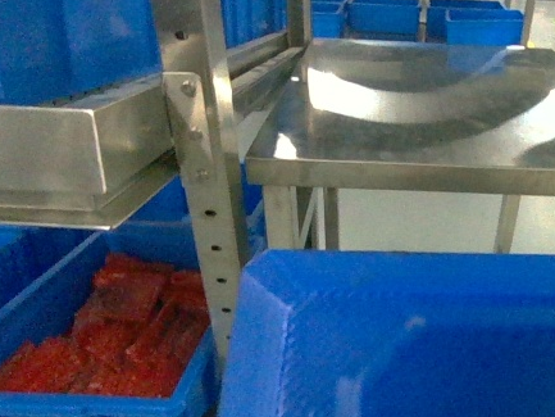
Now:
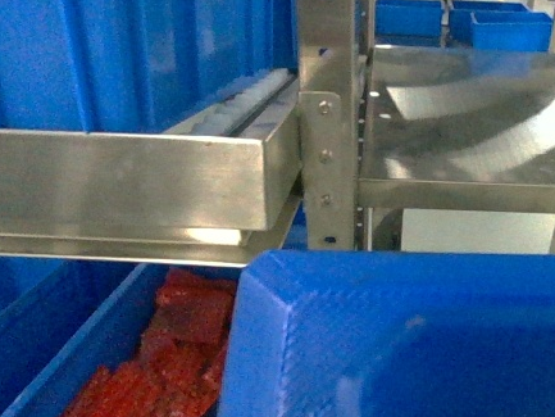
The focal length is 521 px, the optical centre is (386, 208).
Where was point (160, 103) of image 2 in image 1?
[16, 80]
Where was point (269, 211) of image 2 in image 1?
[110, 177]
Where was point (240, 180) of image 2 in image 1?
[76, 147]
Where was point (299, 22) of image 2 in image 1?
[155, 8]
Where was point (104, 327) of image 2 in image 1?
[33, 304]
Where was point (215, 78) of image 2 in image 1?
[101, 68]
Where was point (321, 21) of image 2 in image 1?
[174, 7]
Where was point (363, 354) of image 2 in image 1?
on the gripper
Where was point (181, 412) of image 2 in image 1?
[100, 384]
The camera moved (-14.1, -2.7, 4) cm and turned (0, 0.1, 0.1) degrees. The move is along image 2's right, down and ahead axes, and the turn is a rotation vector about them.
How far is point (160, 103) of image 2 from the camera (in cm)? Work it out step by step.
Match in image 1: (16, 80)
Lens distortion: small
Corrected for the turn = (16, 80) rotated by (0, -0.1, -0.1) degrees = (14, 80)
Shift in x = 14 - 160 = -146 px
Pixels from centre = 14 - 386 = -372 px
Depth = (focal length * move right - pixels from centre * move ahead) / shift = (521 * (-14.1) - (-372) * 4) / (-146) = (-7346.1 - (-1488)) / (-146) = -5858.1 / (-146) = 40.1 cm
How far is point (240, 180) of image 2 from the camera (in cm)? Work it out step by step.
Match in image 1: (76, 147)
Lens distortion: small
Corrected for the turn = (76, 147) rotated by (0, -0.1, -0.1) degrees = (75, 147)
Shift in x = 75 - 240 = -165 px
Pixels from centre = 75 - 386 = -311 px
Depth = (focal length * move right - pixels from centre * move ahead) / shift = (521 * (-14.1) - (-311) * 4) / (-165) = (-7346.1 - (-1244)) / (-165) = -6102.1 / (-165) = 37.0 cm
